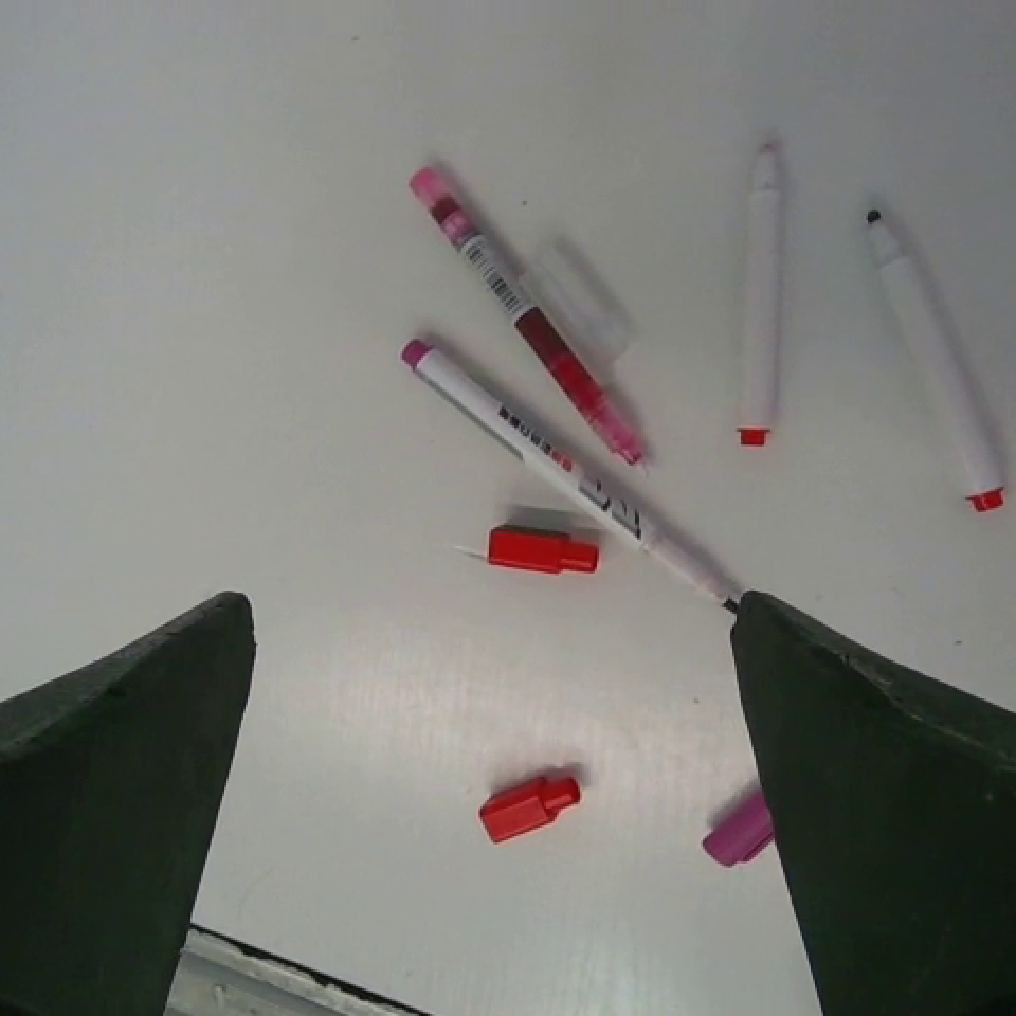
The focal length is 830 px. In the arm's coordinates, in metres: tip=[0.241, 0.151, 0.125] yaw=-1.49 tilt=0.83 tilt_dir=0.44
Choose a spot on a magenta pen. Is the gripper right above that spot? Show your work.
Magenta pen: at (523, 314)
Going straight down, the gripper lands at: (623, 518)
Gap right in the image ≈ -0.033 m
Gap up in the image ≈ 0.062 m
Image right, in the arm's axes = (cos(yaw), sin(yaw)) = (cos(-1.49), sin(-1.49)) = (0.081, -0.997)
Image up, in the arm's axes = (-sin(yaw), cos(yaw)) = (0.997, 0.081)
Move = gap right × image right + gap up × image up = -0.033 × (0.081, -0.997) + 0.062 × (0.997, 0.081) = (0.059, 0.038) m
Goal = tip + move = (0.241, 0.151) + (0.059, 0.038) = (0.300, 0.189) m
Length of the move = √(0.059² + 0.038²) = 0.070 m
Lined up (within 0.02 m)? 0.070 ≥ 0.02, so no
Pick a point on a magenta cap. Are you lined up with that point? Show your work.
Magenta cap: at (739, 830)
Going straight down, the gripper lands at: (623, 518)
Gap right in the image ≈ 0.039 m
Gap up in the image ≈ -0.094 m
Image right, in the arm's axes = (cos(yaw), sin(yaw)) = (cos(-1.49), sin(-1.49)) = (0.081, -0.997)
Image up, in the arm's axes = (-sin(yaw), cos(yaw)) = (0.997, 0.081)
Move = gap right × image right + gap up × image up = 0.039 × (0.081, -0.997) + (-0.094) × (0.997, 0.081) = (-0.091, -0.046) m
Goal = tip + move = (0.241, 0.151) + (-0.091, -0.046) = (0.150, 0.105) m
Length of the move = √((-0.091)² + (-0.046)²) = 0.102 m
Lined up (within 0.02 m)? 0.102 ≥ 0.02, so no
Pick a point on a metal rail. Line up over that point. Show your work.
Metal rail: at (244, 974)
Going straight down, the gripper lands at: (623, 518)
Gap right in the image ≈ -0.153 m
Gap up in the image ≈ -0.197 m
Image right, in the arm's axes = (cos(yaw), sin(yaw)) = (cos(-1.49), sin(-1.49)) = (0.081, -0.997)
Image up, in the arm's axes = (-sin(yaw), cos(yaw)) = (0.997, 0.081)
Move = gap right × image right + gap up × image up = -0.153 × (0.081, -0.997) + (-0.197) × (0.997, 0.081) = (-0.209, 0.137) m
Goal = tip + move = (0.241, 0.151) + (-0.209, 0.137) = (0.032, 0.288) m
Length of the move = √((-0.209)² + 0.137²) = 0.250 m
Lined up already (within 0.02 m)? 0.250 ≥ 0.02, so no
